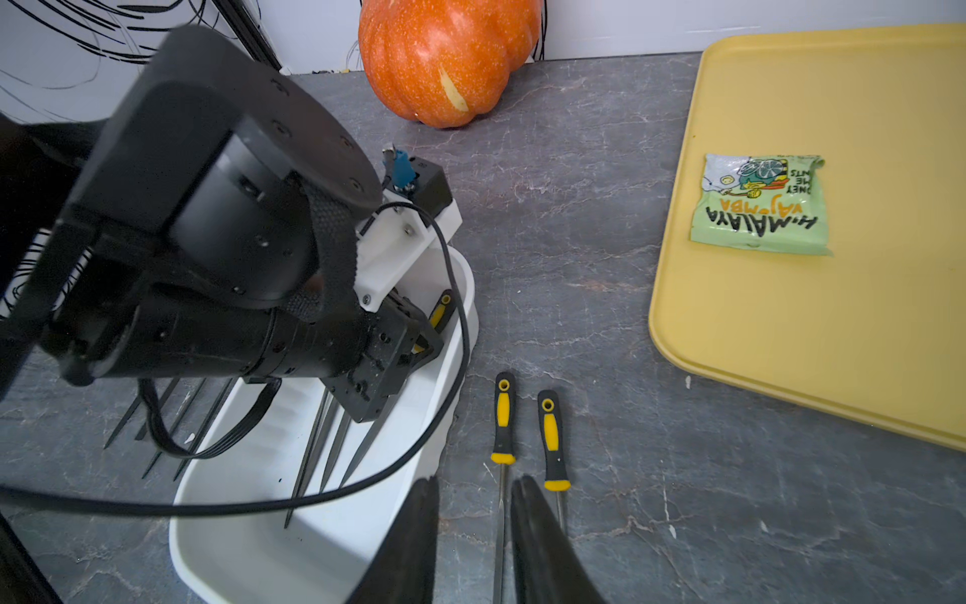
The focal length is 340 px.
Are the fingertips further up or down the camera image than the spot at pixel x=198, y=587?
Up.
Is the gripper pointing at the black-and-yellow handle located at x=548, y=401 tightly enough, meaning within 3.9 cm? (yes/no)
No.
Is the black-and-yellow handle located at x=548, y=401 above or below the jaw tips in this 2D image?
Above.
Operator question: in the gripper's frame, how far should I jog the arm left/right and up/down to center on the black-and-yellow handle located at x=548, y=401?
Right by 5 cm, down by 8 cm.
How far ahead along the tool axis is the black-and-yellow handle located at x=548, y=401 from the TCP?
Around 12 cm.
